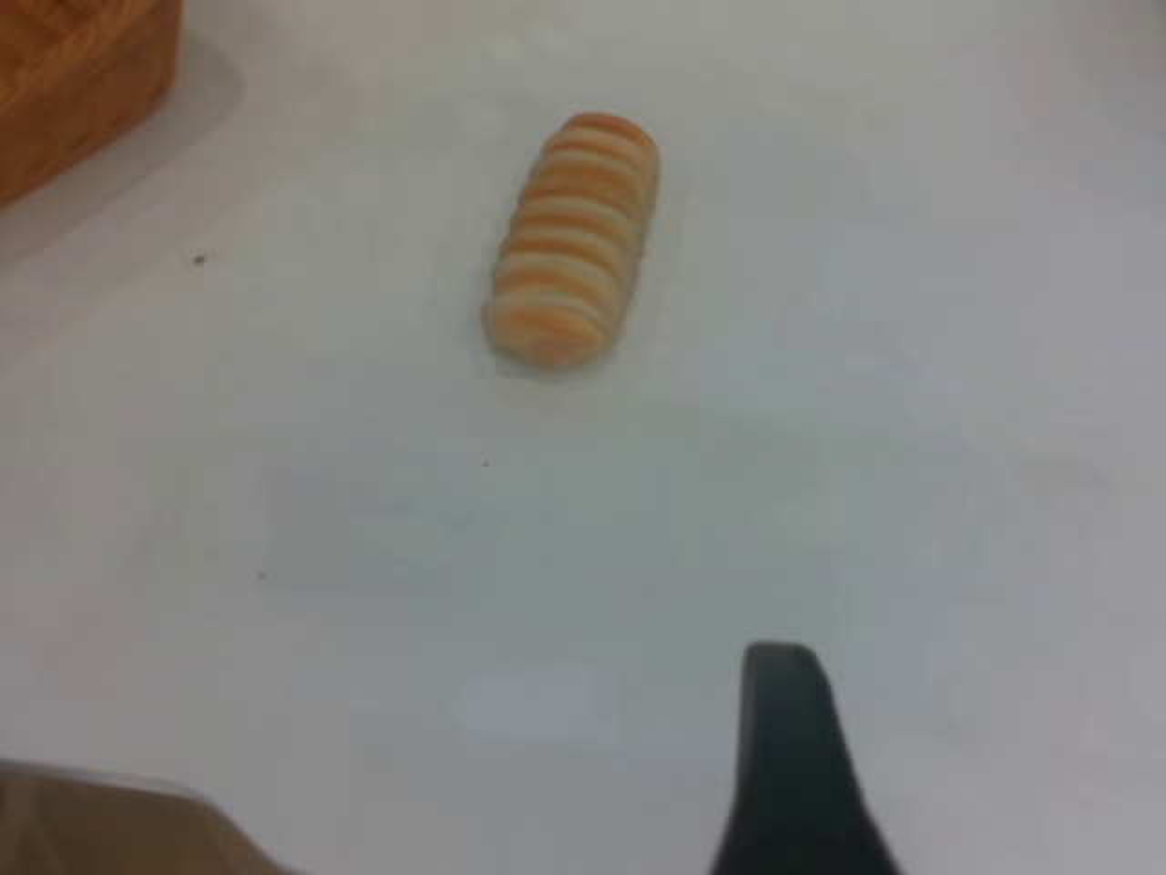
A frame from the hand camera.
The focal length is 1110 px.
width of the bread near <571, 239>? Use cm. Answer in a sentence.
From the image, the width of the bread near <571, 239> is estimated at 6.4 centimeters.
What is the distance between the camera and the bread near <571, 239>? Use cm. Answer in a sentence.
The bread near <571, 239> appears at a camera distance of 50.1 centimeters.
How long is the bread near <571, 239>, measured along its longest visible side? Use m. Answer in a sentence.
The maximum extent of the bread near <571, 239> is roughly 0.127 meters.
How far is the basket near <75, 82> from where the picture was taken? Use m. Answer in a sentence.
Along the camera's viewing axis, the basket near <75, 82> is 0.499 meters out.
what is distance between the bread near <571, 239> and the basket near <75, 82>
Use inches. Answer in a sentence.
From the bread near <571, 239> to the basket near <75, 82> it is 9.1 inches.
